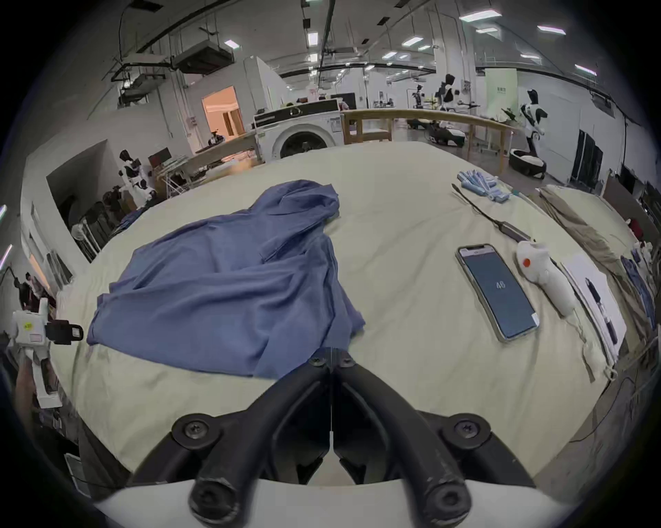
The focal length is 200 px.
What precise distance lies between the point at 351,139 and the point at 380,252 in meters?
1.32

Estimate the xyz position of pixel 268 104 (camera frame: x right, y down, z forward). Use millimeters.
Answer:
(-1852, -4768, 4381)

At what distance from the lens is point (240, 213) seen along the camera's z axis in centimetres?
38.7

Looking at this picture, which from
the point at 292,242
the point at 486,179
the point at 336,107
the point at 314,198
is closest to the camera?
the point at 292,242

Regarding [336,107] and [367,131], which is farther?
[367,131]

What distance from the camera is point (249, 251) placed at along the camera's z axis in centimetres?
29.5

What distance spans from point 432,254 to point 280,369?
23.2 centimetres

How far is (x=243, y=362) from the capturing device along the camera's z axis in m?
0.17

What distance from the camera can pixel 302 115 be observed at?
41.11 inches

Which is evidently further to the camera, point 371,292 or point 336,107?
point 336,107

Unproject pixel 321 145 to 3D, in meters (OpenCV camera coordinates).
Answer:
(-0.067, -0.846, 1.236)

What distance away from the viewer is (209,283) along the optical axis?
0.24 metres

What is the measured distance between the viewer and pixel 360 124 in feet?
3.80

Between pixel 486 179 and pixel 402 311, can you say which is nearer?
pixel 402 311

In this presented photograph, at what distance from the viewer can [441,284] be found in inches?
8.25

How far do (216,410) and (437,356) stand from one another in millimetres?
221

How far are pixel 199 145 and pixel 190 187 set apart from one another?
16.135 feet

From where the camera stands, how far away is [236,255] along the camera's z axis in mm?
292

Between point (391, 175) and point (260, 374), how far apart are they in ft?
1.71

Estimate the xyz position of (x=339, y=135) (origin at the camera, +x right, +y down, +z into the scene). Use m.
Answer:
(0.066, -0.897, 1.172)

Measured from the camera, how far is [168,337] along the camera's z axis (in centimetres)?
19.3

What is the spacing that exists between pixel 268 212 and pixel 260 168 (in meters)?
0.59

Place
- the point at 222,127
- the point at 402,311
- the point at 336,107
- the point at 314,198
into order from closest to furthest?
the point at 402,311 < the point at 314,198 < the point at 336,107 < the point at 222,127
